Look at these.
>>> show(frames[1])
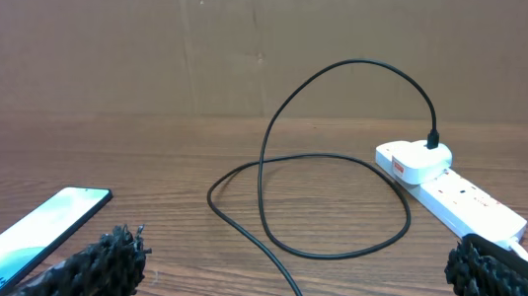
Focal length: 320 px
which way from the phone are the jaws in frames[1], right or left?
right
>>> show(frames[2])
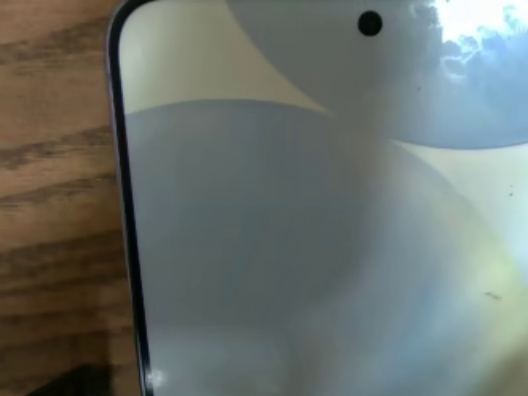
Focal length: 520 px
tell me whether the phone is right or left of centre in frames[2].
right
